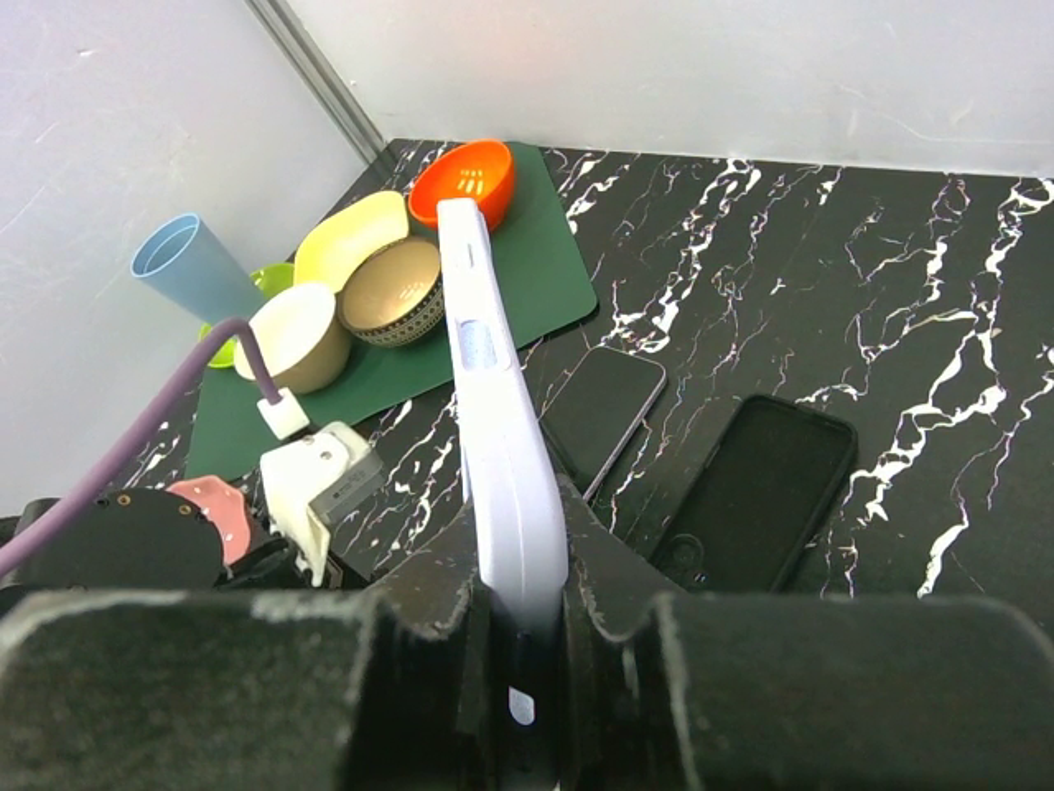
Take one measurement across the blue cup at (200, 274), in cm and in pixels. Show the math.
Physical span ~ 7.4 cm
Endpoints: (171, 300), (228, 252)
Span in pixels = sqrt((228 - 171)**2 + (300 - 252)**2) = 75 px
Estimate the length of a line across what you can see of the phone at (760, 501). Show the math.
Physical span ~ 7.8 cm
Endpoints: (703, 468), (812, 532)
Span in pixels = sqrt((812 - 703)**2 + (532 - 468)**2) = 126 px
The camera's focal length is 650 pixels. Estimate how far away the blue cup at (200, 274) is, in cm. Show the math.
Depth = focal length * physical span / span in pixels = 650 * 7.4 / 75 = 64.1 cm
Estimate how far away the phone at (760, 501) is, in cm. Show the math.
Depth = focal length * physical span / span in pixels = 650 * 7.8 / 126 = 40.2 cm
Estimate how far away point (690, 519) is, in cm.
40.4
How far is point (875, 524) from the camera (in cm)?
36.1
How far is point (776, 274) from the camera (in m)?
0.485
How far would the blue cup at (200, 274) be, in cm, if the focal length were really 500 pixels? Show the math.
Depth = focal length * physical span / span in pixels = 500 * 7.4 / 75 = 49.3 cm
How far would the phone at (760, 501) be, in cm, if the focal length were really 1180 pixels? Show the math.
Depth = focal length * physical span / span in pixels = 1180 * 7.8 / 126 = 73.0 cm
